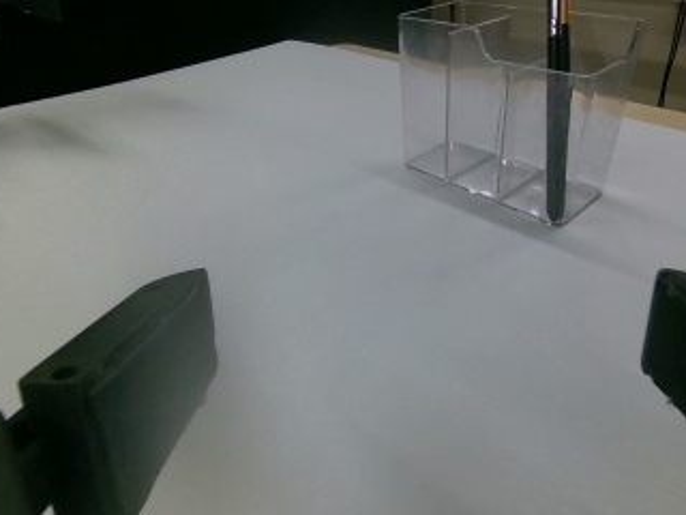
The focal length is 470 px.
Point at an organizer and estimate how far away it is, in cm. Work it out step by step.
Pixel: (476, 80)
Edges: (404, 102), (619, 124)
Size in pixels = √((619 − 404)² + (124 − 102)²) = 216 px
Physical size ≈ 12.9 cm
Distance from the camera = focal length × physical size ÷ size in pixels = 470 × 12.9 ÷ 216 = 28.1 cm
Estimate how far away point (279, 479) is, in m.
0.154
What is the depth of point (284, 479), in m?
0.154
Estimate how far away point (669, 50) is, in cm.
127.2
